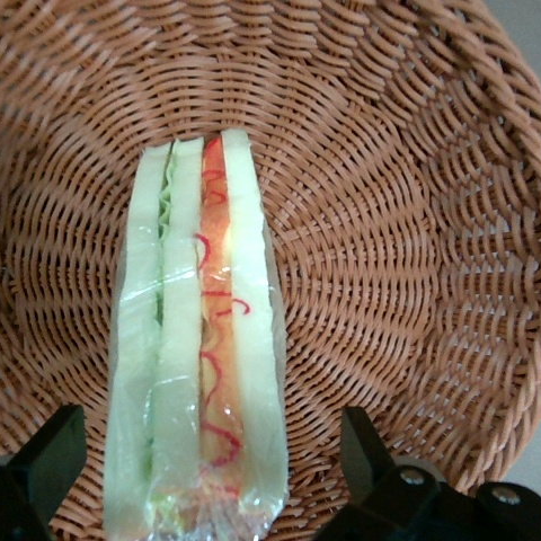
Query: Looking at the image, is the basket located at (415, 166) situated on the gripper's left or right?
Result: right
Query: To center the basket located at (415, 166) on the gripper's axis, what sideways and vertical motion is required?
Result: 0.092 m to the right, 0.096 m up
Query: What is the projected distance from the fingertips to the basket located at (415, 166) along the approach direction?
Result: approximately 0.061 m
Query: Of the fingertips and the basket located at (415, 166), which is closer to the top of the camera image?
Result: the basket located at (415, 166)
